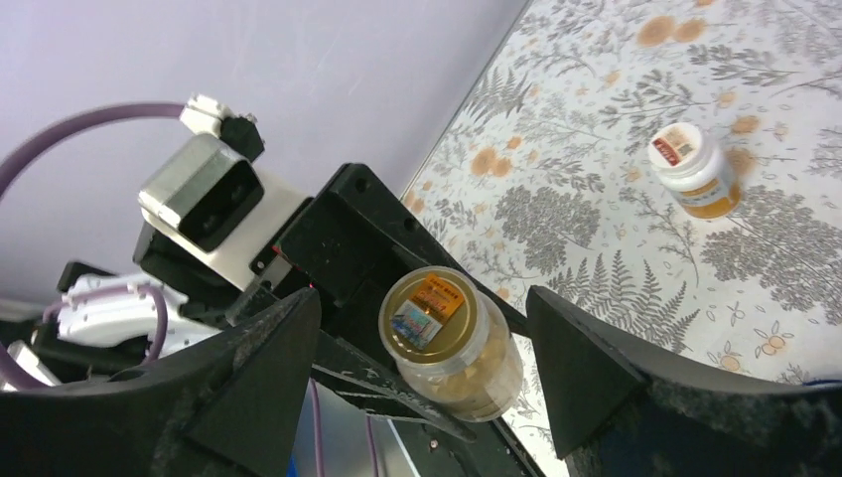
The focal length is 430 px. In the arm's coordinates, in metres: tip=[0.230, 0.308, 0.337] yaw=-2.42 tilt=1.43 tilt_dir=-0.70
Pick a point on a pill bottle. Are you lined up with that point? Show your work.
Pill bottle: pixel (448, 342)
Spot straight below the gripper: (444, 304)
Offset right in the picture ≈ 0.001 m
Offset up in the picture ≈ -0.014 m
Picture right, in the arm's axes = (cos(yaw), sin(yaw)) = (cos(-2.42), sin(-2.42)) = (-0.751, -0.661)
Picture up, in the arm's axes = (-sin(yaw), cos(yaw)) = (0.661, -0.751)
Move = offset right × picture right + offset up × picture up = 0.001 × (-0.751, -0.661) + (-0.014) × (0.661, -0.751) = (-0.010, 0.010) m
Goal = tip + move = (0.230, 0.308) + (-0.010, 0.010) = (0.220, 0.318) m
Length of the move = √((-0.010)² + 0.010²) = 0.014 m
Lined up (within 0.02 m)? 0.014 < 0.02, so yes
